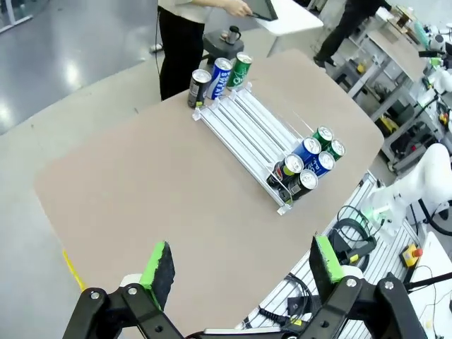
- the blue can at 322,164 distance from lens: 60.6 cm.
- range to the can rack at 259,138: 76.0 cm.
